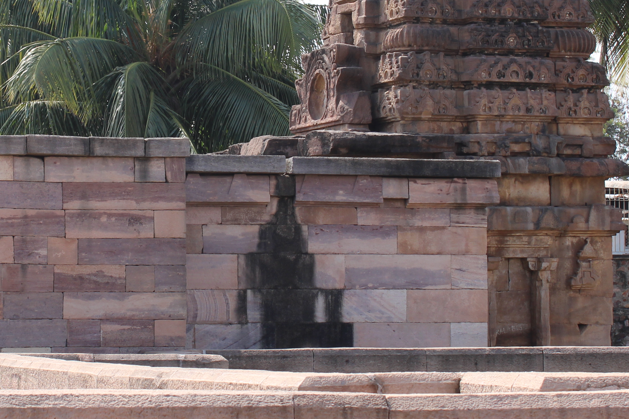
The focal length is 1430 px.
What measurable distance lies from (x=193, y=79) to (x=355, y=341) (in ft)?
34.6

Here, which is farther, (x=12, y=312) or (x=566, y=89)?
(x=566, y=89)

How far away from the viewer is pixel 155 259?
11.9m

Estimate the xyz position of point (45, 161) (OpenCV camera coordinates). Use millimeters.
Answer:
(-2212, -394, 11592)

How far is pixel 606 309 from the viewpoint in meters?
16.1

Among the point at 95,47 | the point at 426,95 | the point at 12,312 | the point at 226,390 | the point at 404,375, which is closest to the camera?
the point at 226,390

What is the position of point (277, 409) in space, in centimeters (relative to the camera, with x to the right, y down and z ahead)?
(-12, 64, 463)

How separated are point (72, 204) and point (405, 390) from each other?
20.9 feet

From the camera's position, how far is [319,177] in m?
12.9

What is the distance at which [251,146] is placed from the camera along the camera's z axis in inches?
580

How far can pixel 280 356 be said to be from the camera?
30.5ft

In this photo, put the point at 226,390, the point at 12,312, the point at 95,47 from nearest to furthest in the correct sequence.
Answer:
1. the point at 226,390
2. the point at 12,312
3. the point at 95,47

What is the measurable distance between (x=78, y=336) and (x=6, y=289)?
0.72 metres

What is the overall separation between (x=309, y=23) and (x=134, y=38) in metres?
2.93

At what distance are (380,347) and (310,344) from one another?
641 millimetres

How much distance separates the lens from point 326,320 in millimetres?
12875

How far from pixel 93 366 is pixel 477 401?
2.39 metres

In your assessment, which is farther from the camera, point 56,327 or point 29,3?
point 29,3

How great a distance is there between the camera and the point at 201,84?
73.9 feet

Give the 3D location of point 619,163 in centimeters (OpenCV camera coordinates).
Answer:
(345, -53, 1664)

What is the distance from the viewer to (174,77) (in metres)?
22.7

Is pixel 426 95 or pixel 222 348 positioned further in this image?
pixel 426 95

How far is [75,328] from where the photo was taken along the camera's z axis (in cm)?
1169
